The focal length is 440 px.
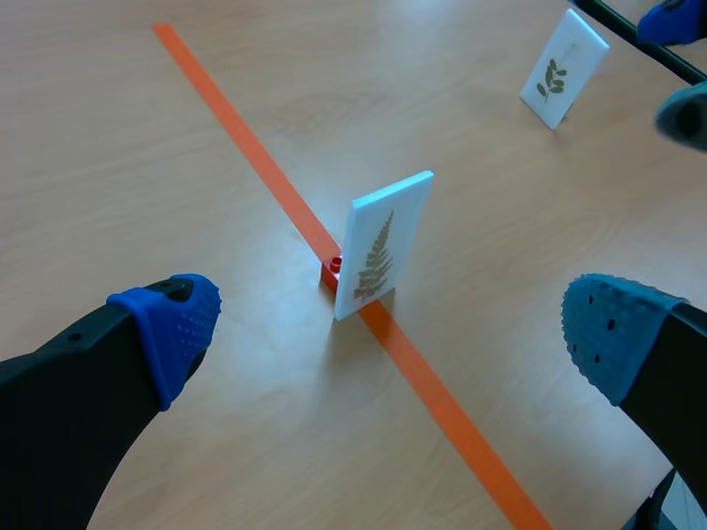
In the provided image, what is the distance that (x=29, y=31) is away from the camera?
412 mm

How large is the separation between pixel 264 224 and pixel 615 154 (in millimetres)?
379

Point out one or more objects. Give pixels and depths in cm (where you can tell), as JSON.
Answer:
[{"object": "small red block", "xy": [333, 265]}, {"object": "card", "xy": [381, 257], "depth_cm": 27.7}]

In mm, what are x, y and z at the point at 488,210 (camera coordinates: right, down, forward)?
(117, -57, 385)

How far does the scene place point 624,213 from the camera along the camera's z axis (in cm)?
41.2

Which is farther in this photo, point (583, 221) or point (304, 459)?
point (583, 221)

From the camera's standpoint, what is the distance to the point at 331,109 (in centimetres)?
42.2

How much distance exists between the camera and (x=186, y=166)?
0.356m

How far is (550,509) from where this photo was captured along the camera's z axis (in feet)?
0.859

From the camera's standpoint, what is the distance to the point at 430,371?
0.296 metres

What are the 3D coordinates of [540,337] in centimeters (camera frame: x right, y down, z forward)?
(13.8, 4.7, 32.5)

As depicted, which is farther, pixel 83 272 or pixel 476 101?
pixel 476 101

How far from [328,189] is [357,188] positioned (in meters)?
0.025

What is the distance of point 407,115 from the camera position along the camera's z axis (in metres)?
0.435

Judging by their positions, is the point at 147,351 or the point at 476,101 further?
the point at 476,101

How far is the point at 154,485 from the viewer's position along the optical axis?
0.236 m

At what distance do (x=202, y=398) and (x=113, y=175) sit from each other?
0.649 ft

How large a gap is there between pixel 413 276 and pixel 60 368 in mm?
283
